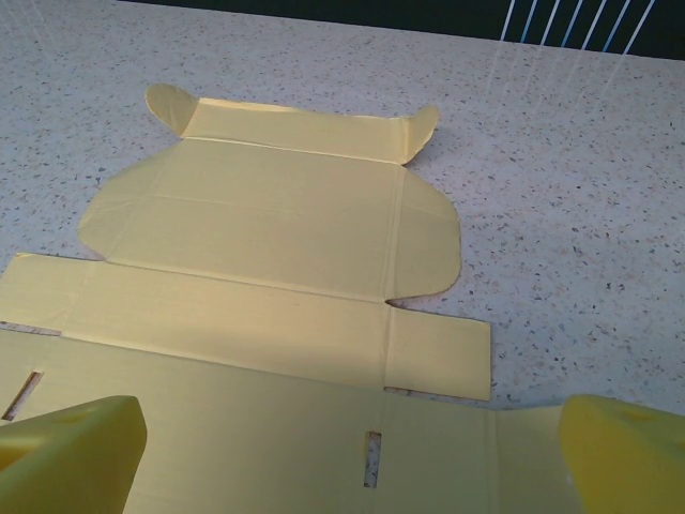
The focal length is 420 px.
How far laterally do the gripper fingers have to travel to be aligned with the yellow sheet at 268,278? In inches, please. Answer: Roughly 1.6 in to the left for the yellow sheet at 268,278.
tcp to the yellow sheet at 268,278 along the approach axis, how far
In inches, please. Answer: The yellow sheet at 268,278: 4.6 in.
